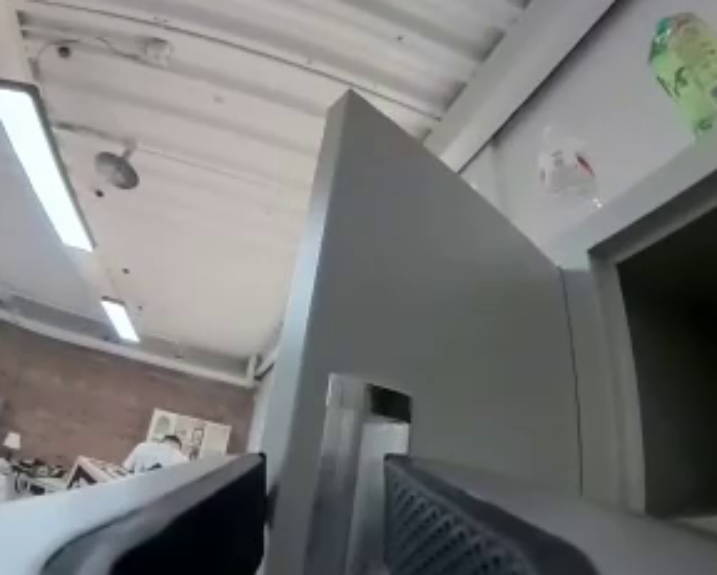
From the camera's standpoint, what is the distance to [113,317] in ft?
9.942

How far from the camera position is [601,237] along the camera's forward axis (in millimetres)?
278

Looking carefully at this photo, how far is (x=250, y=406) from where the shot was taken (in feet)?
16.182

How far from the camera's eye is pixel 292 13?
3.482 feet

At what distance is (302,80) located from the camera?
1299mm

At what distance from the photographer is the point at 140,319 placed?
414.6 centimetres

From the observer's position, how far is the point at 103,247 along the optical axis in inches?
103.56

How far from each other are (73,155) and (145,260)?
117.7 centimetres

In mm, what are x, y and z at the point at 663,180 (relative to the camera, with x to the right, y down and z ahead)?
(226, -75, 233)

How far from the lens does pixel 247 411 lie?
488.8 cm

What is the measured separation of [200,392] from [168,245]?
2893mm

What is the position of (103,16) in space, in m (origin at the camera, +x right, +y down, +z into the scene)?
(-0.924, -1.009, 1.007)

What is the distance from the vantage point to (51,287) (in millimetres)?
3479

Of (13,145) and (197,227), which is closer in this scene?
(13,145)

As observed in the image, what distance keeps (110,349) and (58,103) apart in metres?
3.854

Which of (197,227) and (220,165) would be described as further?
(197,227)

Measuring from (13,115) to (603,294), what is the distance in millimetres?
1741

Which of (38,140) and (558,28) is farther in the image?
(38,140)

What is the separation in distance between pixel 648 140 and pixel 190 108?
5.305 feet

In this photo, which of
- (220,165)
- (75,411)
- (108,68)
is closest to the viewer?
(108,68)

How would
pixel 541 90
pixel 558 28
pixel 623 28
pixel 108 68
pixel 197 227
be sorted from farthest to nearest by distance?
pixel 197 227 > pixel 108 68 > pixel 541 90 > pixel 558 28 > pixel 623 28

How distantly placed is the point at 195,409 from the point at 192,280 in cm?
245.3

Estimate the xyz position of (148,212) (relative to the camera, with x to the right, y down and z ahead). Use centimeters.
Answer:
(-134.6, -47.8, 215.9)
